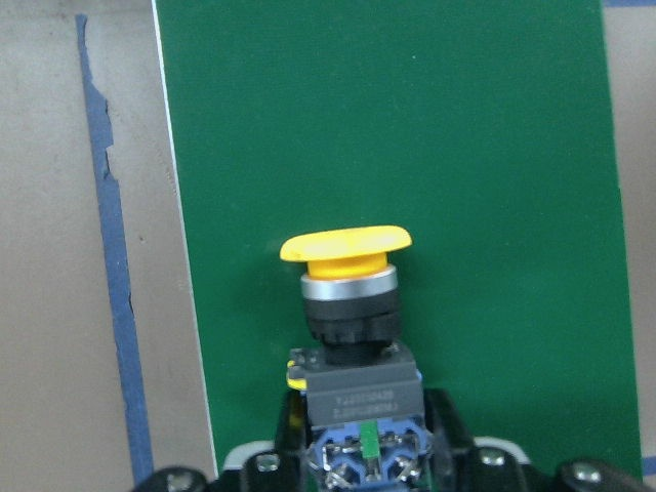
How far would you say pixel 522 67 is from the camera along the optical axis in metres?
0.158

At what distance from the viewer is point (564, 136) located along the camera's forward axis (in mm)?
160

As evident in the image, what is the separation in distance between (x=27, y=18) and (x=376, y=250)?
0.196 metres

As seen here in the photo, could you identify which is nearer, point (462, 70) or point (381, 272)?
point (381, 272)

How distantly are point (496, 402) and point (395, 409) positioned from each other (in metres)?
0.048

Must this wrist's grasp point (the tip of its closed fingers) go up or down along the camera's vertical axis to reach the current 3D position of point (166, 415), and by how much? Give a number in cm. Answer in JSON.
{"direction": "down", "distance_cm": 2.1}

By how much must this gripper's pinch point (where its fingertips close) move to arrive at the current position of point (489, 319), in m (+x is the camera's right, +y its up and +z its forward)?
(0.041, 0.034, 0.000)

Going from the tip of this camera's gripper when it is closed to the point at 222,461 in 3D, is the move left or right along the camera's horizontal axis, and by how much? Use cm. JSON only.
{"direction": "left", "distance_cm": 4.7}

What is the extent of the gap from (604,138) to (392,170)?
74mm

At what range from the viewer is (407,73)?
15.5 centimetres

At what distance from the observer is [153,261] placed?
0.717 feet

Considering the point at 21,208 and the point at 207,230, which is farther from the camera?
the point at 21,208

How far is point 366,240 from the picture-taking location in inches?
5.30

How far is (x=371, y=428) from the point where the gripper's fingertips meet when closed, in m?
0.029

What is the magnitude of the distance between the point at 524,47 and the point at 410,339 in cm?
10.5

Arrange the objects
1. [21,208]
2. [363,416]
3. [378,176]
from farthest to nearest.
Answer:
[21,208], [378,176], [363,416]

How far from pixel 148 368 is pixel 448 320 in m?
0.143

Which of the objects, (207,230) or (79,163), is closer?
(207,230)

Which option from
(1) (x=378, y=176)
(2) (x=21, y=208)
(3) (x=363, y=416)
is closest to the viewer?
(3) (x=363, y=416)

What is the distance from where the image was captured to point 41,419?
0.217 metres

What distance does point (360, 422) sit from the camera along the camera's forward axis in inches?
5.18

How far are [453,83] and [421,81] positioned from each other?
0.011m

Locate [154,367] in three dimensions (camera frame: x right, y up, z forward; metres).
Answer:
(-0.084, -0.058, 0.220)

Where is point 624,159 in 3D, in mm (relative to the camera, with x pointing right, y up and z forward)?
(146, 42, 238)

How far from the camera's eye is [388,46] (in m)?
0.154

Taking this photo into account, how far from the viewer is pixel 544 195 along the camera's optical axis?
16.0 centimetres

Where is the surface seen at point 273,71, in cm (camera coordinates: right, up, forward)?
(-1.9, 5.4, 15.0)
